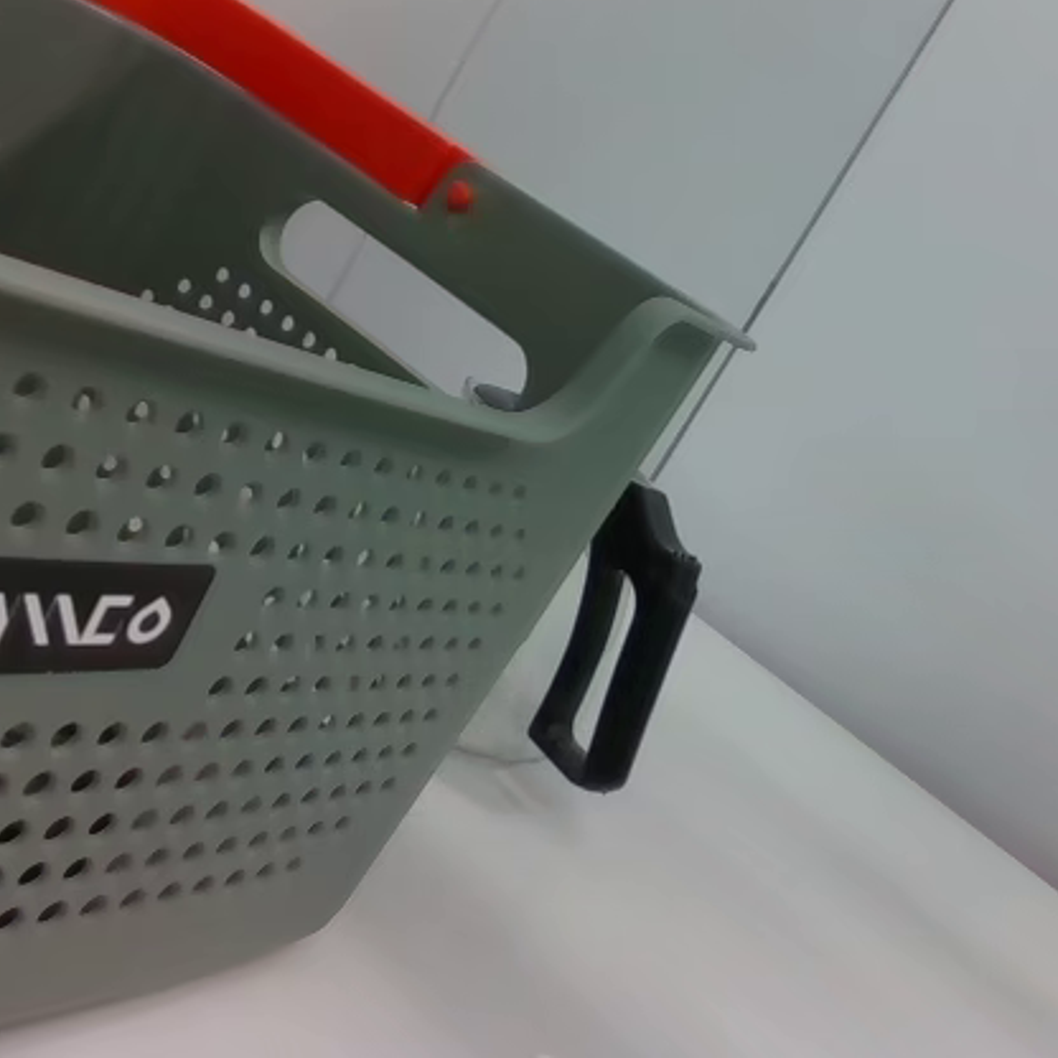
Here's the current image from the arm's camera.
**Question:** Determine the length of the black handle at (637, 548). Report lengths in millimeters. Reply in plain English.
**Answer:** Best guess, 105 mm.

**Question:** Let me know the depth of the black handle at (637, 548). Report lengths in millimeters. Reply in plain English.
**Answer:** The camera is 546 mm from the black handle at (637, 548).

